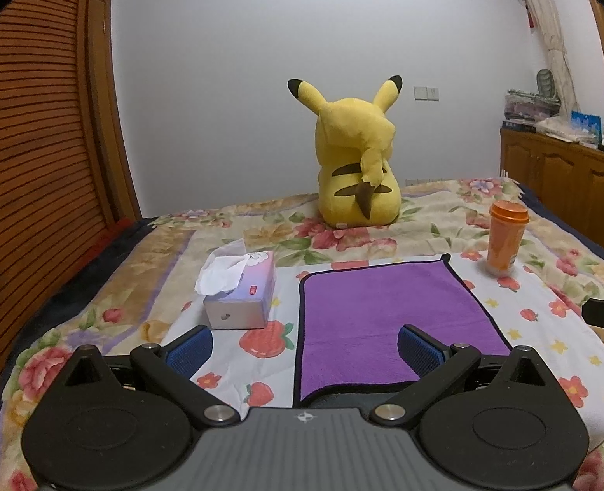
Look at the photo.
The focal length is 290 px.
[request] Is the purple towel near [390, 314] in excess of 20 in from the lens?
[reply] No
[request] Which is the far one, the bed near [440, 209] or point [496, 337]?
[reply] The bed near [440, 209]
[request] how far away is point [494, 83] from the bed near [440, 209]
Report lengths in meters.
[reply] 1.453 m
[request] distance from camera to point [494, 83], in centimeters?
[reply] 141.6 cm
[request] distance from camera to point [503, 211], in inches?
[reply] 16.4 in
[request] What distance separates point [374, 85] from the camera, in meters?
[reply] 1.516 m
